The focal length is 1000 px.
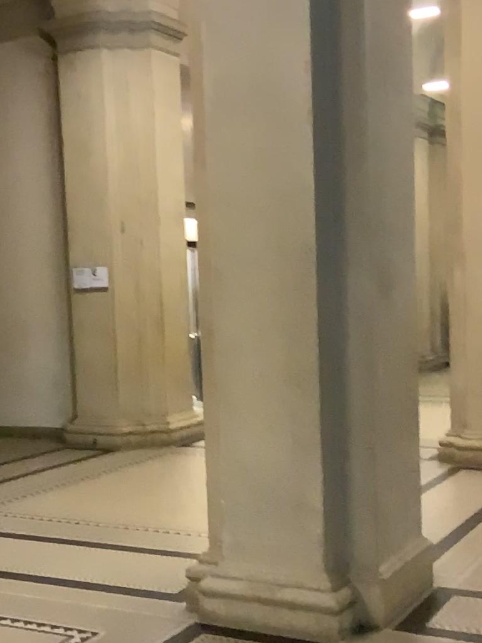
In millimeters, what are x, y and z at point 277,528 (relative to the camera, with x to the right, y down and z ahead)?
(165, 939, 4510)

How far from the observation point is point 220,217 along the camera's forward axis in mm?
4552

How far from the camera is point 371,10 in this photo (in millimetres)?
4570

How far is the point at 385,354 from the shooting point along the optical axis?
4477 mm

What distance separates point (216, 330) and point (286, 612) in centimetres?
132

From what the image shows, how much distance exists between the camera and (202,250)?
15.2ft

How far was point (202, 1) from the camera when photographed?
14.9ft

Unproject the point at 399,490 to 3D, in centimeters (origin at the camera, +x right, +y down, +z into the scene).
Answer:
(72, 77, 453)

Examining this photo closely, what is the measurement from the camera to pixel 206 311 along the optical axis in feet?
15.2

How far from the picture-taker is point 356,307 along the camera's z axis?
14.6ft

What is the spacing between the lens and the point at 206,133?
4.58 metres

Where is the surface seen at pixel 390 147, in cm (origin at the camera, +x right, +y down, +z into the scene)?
(67, -79, 457)

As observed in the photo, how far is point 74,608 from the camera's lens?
15.7 ft
